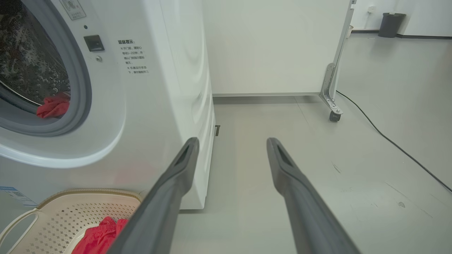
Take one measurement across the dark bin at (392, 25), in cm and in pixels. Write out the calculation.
Actual span ≈ 27.2 cm
Endpoints: (381, 22), (399, 27)
Apparent span = sqrt((399 - 381)^2 + (27 - 22)^2) = 19 px
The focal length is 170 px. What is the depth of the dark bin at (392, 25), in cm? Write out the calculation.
Depth = focal length * actual span / apparent span = 170 * 27.2 / 19 = 243.4 cm
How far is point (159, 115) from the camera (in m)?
0.29
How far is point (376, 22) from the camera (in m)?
2.63
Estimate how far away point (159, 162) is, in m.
0.36
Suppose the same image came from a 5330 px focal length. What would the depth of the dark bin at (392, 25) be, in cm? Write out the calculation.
Depth = focal length * actual span / apparent span = 5330 * 27.2 / 19 = 7630.3 cm
